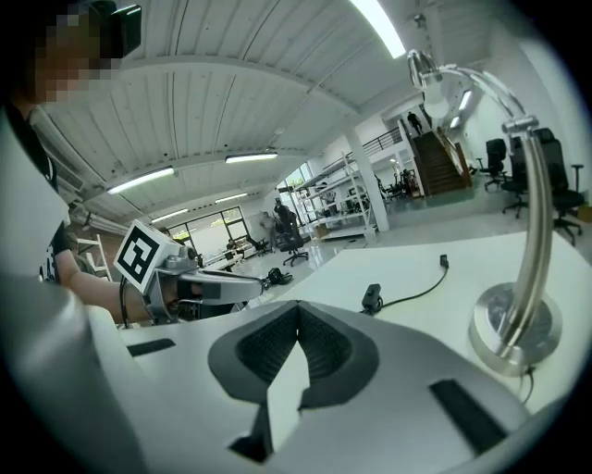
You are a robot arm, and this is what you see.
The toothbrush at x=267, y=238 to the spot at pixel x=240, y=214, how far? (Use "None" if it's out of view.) None
